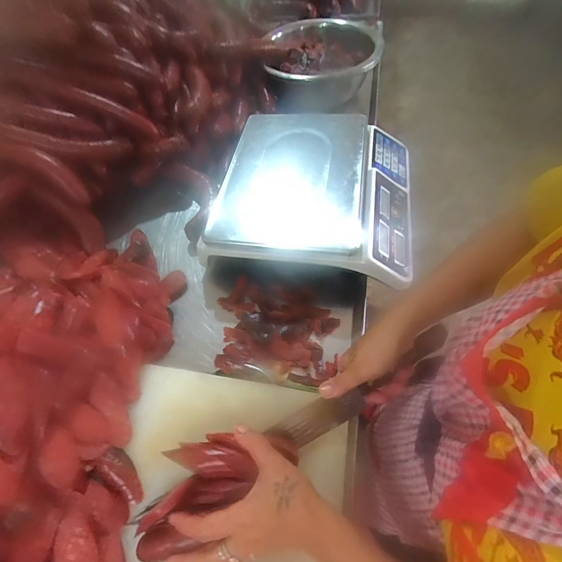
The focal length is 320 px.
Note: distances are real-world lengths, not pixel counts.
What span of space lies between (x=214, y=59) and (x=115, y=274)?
1.684 feet

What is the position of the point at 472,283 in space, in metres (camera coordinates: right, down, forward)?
(0.199, 0.003, 0.334)

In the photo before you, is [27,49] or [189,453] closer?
[189,453]

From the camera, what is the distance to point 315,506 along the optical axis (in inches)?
12.11

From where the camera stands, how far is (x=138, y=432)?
1.345ft

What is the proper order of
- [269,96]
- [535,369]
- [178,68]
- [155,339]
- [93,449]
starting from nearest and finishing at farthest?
[535,369], [93,449], [155,339], [178,68], [269,96]

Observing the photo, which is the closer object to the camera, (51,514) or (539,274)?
(539,274)

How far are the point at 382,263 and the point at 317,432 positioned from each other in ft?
0.782

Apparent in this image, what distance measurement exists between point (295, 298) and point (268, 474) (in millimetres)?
259

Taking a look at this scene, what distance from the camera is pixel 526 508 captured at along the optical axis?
0.583 ft

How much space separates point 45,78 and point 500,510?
805 millimetres

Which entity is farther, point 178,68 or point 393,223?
point 178,68

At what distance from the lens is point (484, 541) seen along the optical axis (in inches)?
7.38

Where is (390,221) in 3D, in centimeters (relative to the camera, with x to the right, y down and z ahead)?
(17.7, -9.5, 51.7)

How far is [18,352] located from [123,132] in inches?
17.34

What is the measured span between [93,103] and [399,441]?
713 mm

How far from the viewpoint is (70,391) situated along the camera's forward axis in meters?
0.399

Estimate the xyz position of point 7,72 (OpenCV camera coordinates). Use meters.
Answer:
(-0.465, -0.354, 0.546)

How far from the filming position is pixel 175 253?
59.8 centimetres

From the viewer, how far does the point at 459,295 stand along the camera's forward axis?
1.118 feet

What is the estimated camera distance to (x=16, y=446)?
0.353 metres

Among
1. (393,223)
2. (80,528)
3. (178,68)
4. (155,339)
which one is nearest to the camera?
(80,528)

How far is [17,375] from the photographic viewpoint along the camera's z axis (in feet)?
1.226
